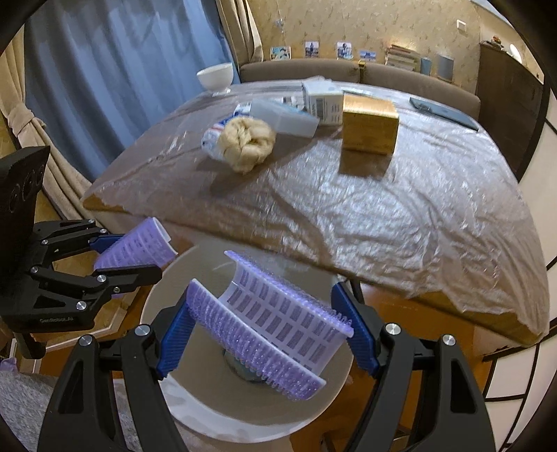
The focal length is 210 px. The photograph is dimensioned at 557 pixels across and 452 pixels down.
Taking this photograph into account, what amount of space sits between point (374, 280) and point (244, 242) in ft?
0.323

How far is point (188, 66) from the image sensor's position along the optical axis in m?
0.952

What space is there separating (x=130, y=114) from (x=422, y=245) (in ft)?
3.807

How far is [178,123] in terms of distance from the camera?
0.353 meters

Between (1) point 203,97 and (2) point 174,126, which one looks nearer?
(2) point 174,126

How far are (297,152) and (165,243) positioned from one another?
0.525ft

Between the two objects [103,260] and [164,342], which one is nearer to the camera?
[164,342]

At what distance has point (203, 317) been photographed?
0.091 m

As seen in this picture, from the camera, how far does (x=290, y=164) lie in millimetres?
205

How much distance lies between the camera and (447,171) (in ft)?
0.541

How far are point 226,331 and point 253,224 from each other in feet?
0.322

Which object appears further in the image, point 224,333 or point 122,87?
point 122,87

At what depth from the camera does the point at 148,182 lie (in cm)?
24.2

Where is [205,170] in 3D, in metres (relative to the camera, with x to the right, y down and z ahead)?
(-0.071, -0.073, 0.228)

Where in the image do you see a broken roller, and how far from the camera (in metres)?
(279,323), 0.093 metres

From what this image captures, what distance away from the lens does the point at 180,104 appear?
1020 mm

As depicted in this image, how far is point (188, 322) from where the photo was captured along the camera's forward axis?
0.092 meters

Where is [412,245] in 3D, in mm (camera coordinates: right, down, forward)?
(104, 8, 131)
